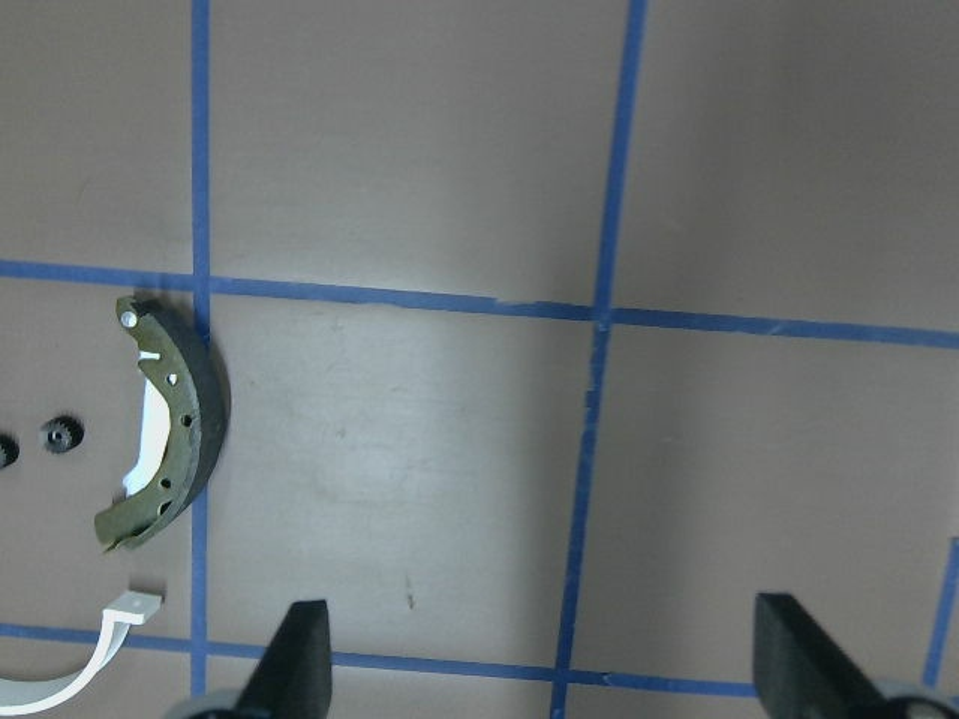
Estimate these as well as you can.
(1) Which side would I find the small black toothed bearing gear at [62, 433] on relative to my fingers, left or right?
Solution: left
